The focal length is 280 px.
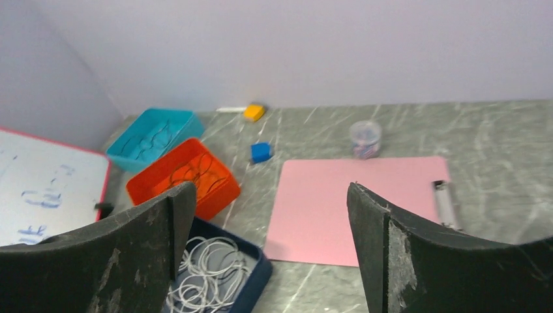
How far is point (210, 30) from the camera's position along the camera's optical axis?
630mm

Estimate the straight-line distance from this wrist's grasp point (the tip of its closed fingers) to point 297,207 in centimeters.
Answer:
38.6

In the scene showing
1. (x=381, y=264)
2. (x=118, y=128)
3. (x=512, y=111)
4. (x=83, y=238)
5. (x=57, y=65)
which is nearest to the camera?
(x=83, y=238)

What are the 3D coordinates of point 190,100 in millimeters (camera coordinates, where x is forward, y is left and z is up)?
(813, 261, 157)

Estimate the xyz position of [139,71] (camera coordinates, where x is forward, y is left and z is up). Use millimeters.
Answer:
(776, 391, 231)

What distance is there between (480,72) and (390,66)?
0.169 meters

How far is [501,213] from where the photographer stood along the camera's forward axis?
1.409ft

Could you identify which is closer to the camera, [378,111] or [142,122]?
[378,111]

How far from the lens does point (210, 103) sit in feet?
2.622

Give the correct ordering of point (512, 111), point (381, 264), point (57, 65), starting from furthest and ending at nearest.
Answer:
1. point (57, 65)
2. point (512, 111)
3. point (381, 264)

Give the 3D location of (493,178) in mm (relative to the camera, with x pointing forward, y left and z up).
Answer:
(470, -357, -40)

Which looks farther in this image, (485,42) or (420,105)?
(420,105)

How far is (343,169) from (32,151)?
2.164 feet

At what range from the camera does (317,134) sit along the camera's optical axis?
64.4 cm

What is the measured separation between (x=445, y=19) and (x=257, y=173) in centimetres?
45.7

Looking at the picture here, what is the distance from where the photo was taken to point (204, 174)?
0.643 m

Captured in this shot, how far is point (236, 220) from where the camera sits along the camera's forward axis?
0.543 meters

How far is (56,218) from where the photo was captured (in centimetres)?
54.3

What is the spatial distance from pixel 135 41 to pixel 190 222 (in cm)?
72.1

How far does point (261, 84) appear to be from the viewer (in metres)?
0.707

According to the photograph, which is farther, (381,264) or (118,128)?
(118,128)

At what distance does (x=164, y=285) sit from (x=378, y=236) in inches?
3.31

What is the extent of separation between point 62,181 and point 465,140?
826mm

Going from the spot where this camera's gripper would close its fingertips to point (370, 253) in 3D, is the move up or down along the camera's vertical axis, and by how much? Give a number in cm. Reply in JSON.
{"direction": "down", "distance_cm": 2.0}

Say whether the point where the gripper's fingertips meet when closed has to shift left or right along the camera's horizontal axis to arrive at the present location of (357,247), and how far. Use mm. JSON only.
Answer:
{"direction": "right", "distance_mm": 41}

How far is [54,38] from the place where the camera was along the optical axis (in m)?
0.733

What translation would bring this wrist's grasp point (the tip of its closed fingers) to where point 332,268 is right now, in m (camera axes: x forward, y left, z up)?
(0.288, -0.085, -0.158)
